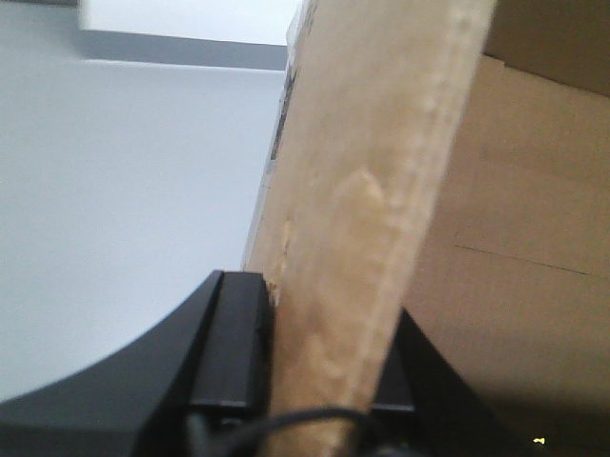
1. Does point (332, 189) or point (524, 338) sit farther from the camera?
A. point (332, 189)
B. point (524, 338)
B
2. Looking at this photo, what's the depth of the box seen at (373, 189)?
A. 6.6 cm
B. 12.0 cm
A
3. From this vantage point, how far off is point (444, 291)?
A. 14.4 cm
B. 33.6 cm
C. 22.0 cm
B
